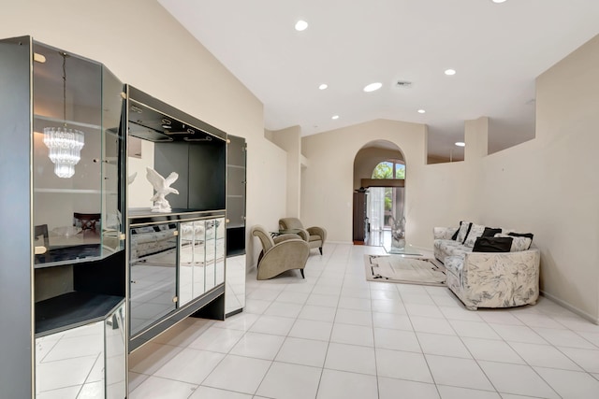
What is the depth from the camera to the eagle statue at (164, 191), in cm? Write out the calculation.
Opposite edges: (153, 168), (153, 212)
Physical size across the line of sight ~ 36.8 cm
Size in the image = 212 - 168 = 44 px
Focal length ~ 280 px
Distance from the camera = focal length * physical size / size in the image = 280 * 36.8 / 44 = 234.2 cm
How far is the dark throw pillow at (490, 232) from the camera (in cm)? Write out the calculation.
Opposite edges: (482, 231), (501, 232)
Physical size across the line of sight ~ 32.9 cm
Size in the image = sqrt((501 - 482)**2 + (232 - 231)**2) = 19 px
Distance from the camera = focal length * physical size / size in the image = 280 * 32.9 / 19 = 484.8 cm
